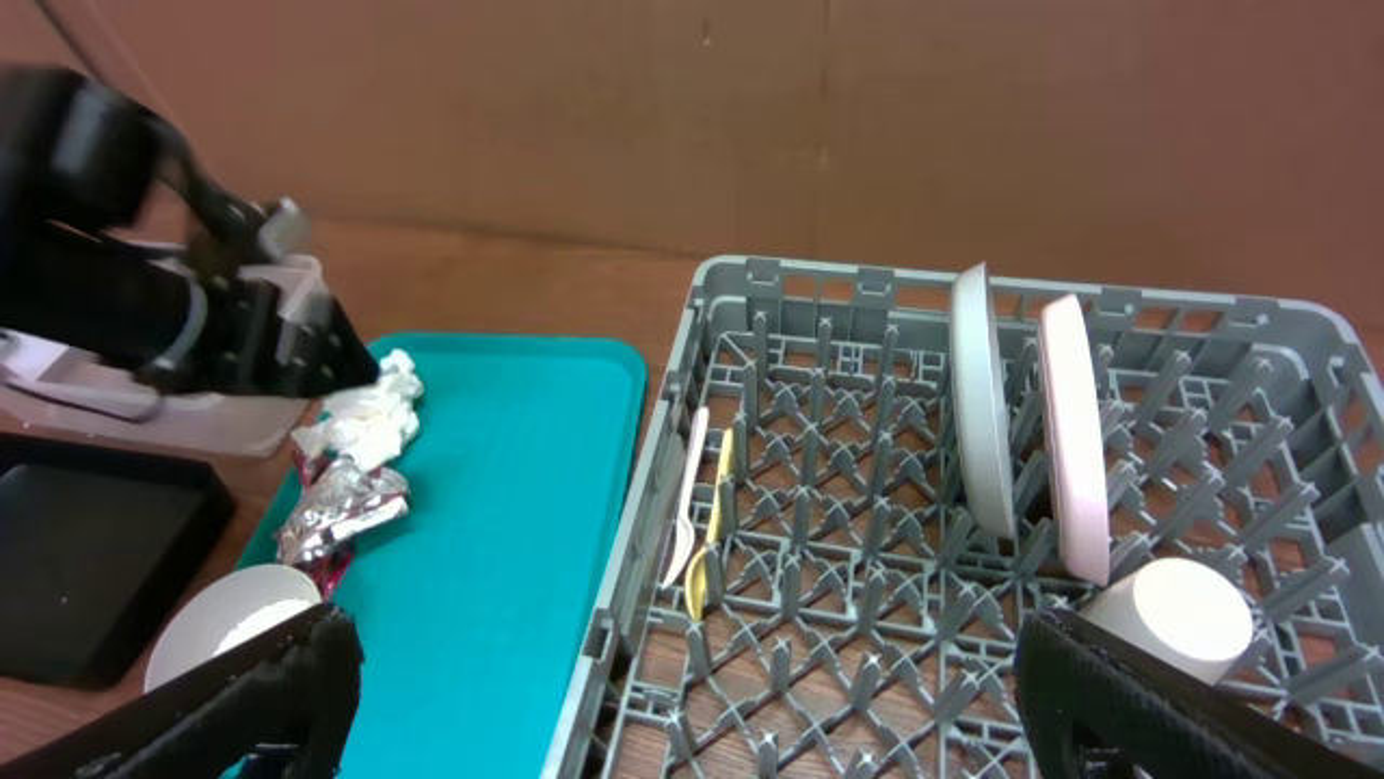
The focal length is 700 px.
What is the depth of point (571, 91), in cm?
66.1
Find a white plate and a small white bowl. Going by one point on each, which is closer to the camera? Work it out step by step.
White plate: at (978, 375), depth: about 39.0 cm
Small white bowl: at (262, 585), depth: about 52.5 cm
Comparison: 39.0 < 52.5
Closer: white plate
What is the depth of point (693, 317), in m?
0.570
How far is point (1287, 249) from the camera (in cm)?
58.2
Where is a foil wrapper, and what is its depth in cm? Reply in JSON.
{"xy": [353, 498], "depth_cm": 57.1}
